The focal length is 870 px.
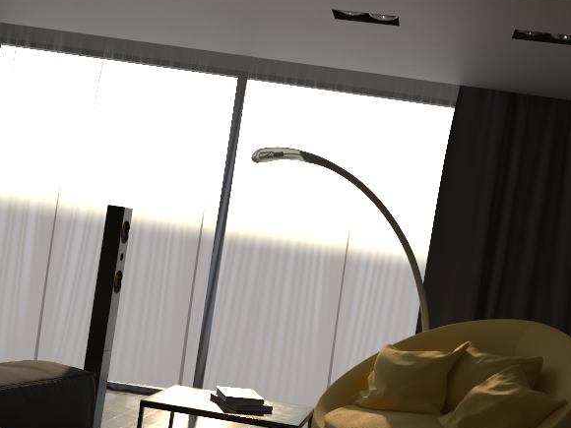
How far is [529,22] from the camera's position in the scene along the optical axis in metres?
4.32

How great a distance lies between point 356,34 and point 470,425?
2.36 meters

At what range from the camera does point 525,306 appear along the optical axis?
5.96 m

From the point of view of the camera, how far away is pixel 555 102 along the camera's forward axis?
5989 millimetres

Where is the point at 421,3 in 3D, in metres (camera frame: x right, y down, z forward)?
(0.68, -1.04, 4.30)

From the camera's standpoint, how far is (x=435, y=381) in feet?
14.5

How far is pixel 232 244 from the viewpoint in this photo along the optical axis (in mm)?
6488

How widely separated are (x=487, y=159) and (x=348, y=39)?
1.46m

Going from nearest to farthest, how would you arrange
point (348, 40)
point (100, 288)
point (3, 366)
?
1. point (3, 366)
2. point (100, 288)
3. point (348, 40)

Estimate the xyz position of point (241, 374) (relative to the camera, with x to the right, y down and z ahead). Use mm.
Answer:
(-325, 1193, 6421)

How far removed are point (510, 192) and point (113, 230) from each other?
11.0ft

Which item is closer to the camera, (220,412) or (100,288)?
(220,412)

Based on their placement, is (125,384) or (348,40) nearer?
(348,40)

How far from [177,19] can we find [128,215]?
7.13ft

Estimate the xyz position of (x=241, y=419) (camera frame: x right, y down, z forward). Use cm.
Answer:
(-16, 75, 315)

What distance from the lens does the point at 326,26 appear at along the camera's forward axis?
4982 millimetres

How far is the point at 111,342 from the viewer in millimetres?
3539

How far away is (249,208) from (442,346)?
7.08 ft

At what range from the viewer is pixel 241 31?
17.8 feet

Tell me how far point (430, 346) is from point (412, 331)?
4.81 feet

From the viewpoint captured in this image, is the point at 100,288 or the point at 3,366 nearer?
the point at 3,366

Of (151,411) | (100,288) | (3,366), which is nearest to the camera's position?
(3,366)

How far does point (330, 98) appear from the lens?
21.4ft
